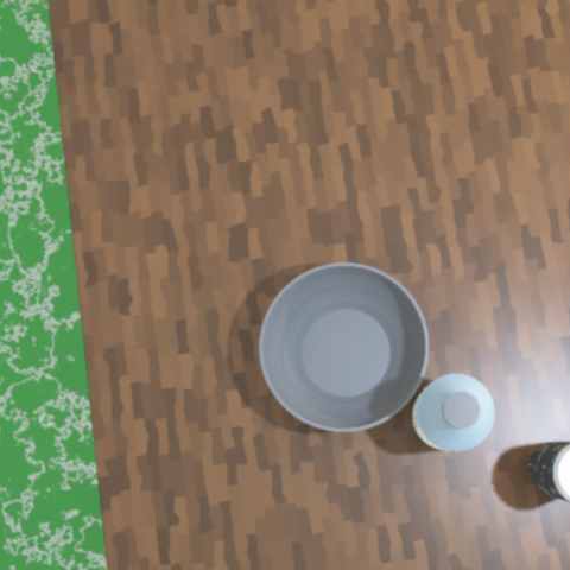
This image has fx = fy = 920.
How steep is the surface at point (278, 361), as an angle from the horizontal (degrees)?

approximately 60 deg

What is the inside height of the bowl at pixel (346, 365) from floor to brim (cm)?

approximately 6 cm

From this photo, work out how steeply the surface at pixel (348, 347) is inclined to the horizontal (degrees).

approximately 0 deg

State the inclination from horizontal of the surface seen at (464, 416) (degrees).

approximately 0 deg

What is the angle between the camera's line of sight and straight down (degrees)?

approximately 11 deg

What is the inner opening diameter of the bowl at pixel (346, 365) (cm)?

approximately 15 cm

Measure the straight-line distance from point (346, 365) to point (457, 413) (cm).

approximately 19 cm

